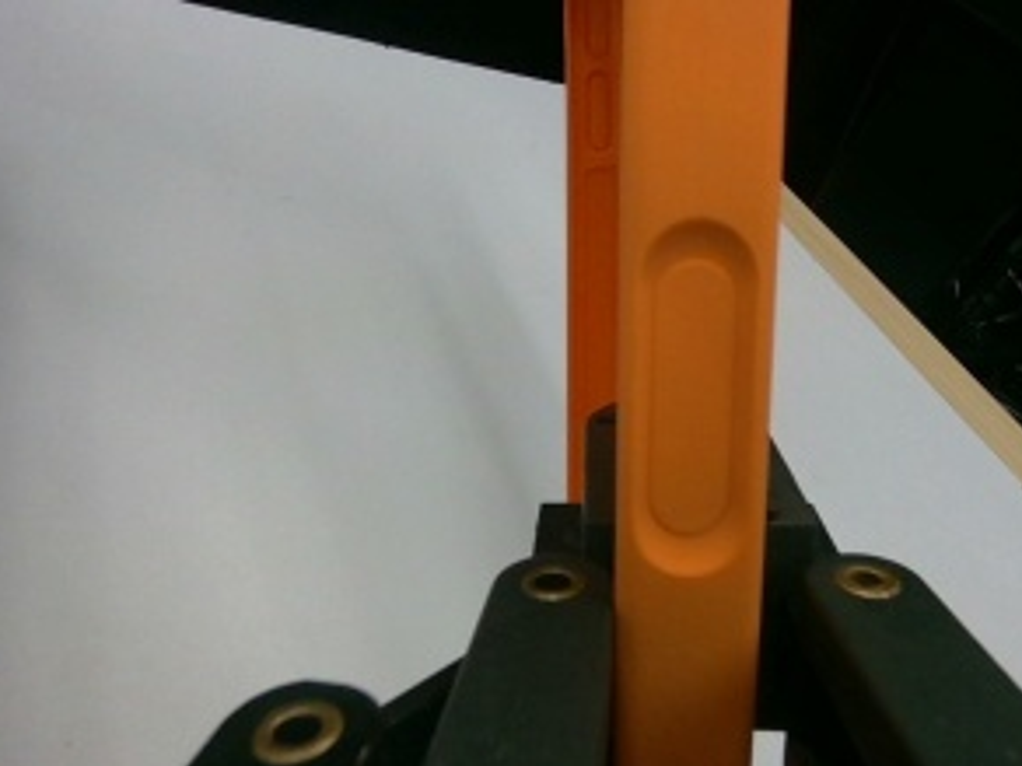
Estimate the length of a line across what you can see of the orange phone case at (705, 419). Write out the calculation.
Actual size: about 1.2 cm
Edge pixels: (621, 419), (768, 420)
Size in pixels = sqrt((768 - 621)^2 + (420 - 419)^2) = 147 px
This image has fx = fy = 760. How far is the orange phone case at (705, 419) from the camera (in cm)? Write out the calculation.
Depth = focal length * actual size / size in pixels = 760 * 1.2 / 147 = 6.2 cm
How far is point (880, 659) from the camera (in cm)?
6.1
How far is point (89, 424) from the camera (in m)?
0.221
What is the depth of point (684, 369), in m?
0.064
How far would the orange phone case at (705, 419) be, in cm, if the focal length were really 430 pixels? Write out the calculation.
Depth = focal length * actual size / size in pixels = 430 * 1.2 / 147 = 3.5 cm
